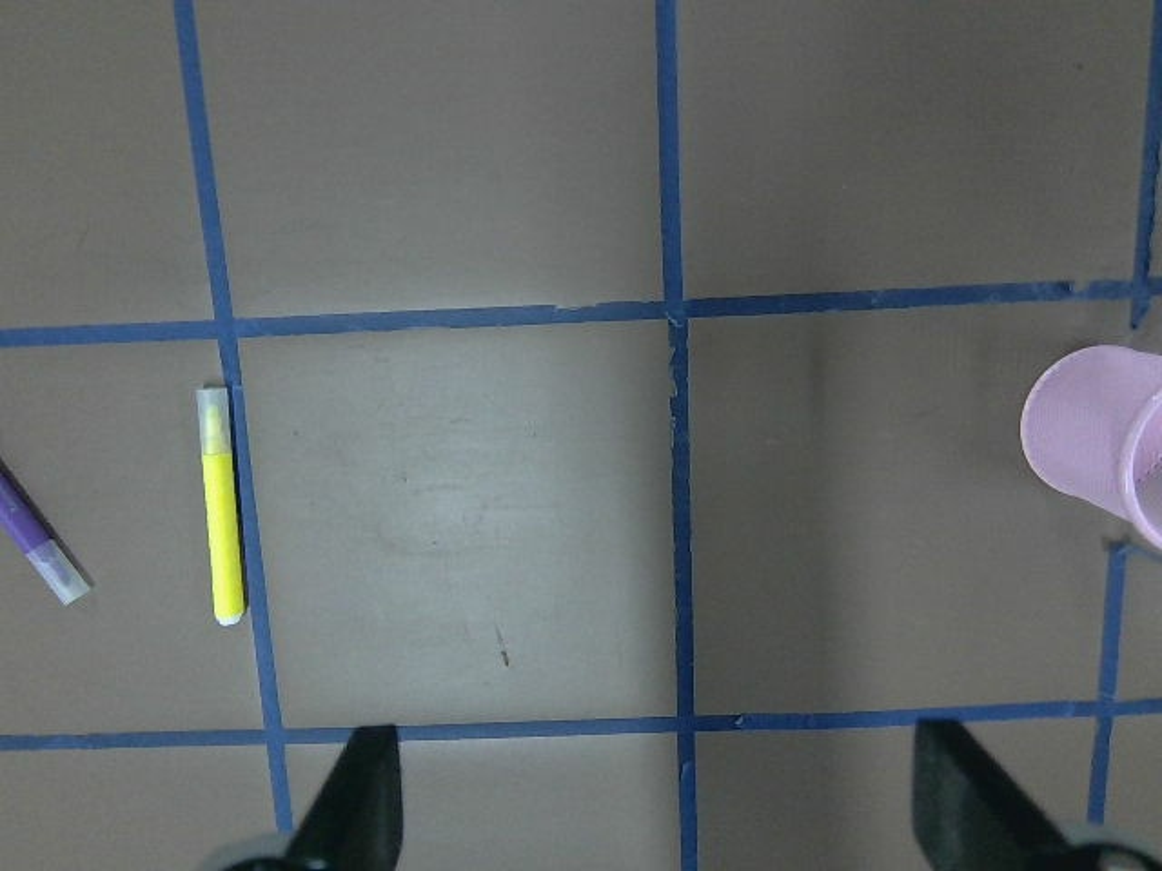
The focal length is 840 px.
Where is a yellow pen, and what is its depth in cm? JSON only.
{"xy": [227, 590], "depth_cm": 46.8}
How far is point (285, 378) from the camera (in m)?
0.457
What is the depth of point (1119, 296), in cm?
44.1
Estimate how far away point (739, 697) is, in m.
0.487
